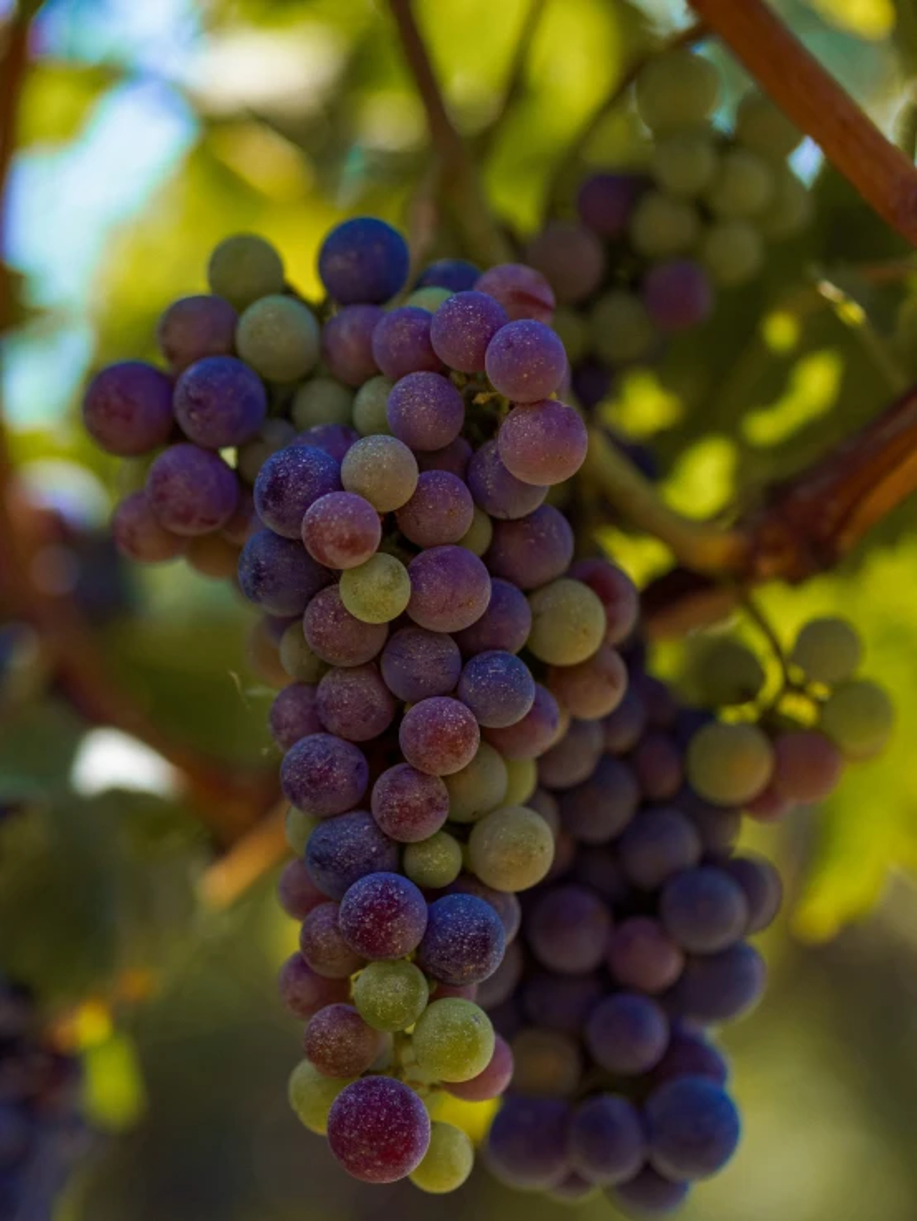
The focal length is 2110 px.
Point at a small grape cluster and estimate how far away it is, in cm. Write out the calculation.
Position in the image: (667, 222)
Opposite edges: (575, 387), (757, 93)
Size in pixels = √((757 − 575)² + (387 − 93)²) = 346 px
Actual size ≈ 7.5 cm
Distance = focal length × actual size ÷ size in pixels = 2110 × 7.5 ÷ 346 = 45.7 cm
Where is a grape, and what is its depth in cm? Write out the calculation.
Position in the image: (381, 1130)
Opposite edges: (355, 1084), (401, 1177)
Size in pixels = √((401 − 355)² + (1177 − 1084)²) = 104 px
Actual size ≈ 1.5 cm
Distance = focal length × actual size ÷ size in pixels = 2110 × 1.5 ÷ 104 = 30.4 cm
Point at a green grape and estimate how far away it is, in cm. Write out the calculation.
Position in the image: (452, 1039)
Opposite edges: (444, 1079), (462, 1000)
Size in pixels = √((462 − 444)² + (1079 − 1000)²) = 81 px
Actual size ≈ 1.2 cm
Distance = focal length × actual size ÷ size in pixels = 2110 × 1.2 ÷ 81 = 31.3 cm
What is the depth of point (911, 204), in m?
0.361
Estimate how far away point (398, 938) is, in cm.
30.7
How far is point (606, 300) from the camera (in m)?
0.458
